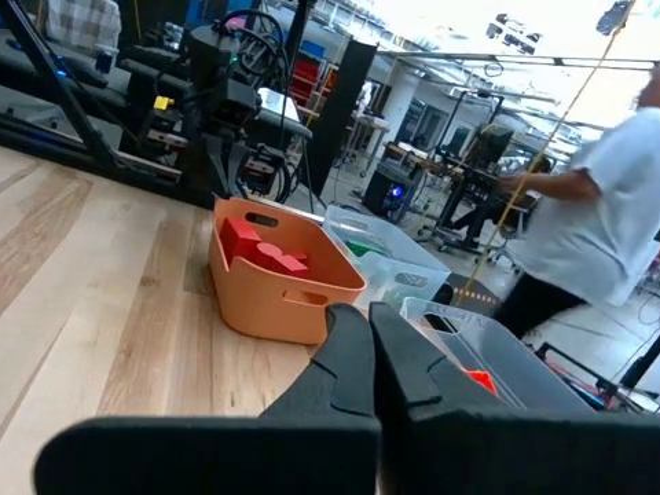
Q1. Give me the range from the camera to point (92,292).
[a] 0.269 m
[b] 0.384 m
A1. b

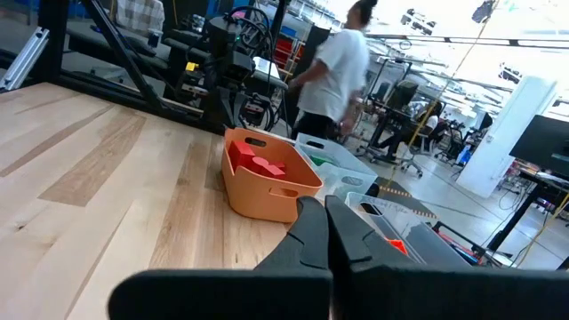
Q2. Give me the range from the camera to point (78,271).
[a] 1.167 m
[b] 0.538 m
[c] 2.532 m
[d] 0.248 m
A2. d

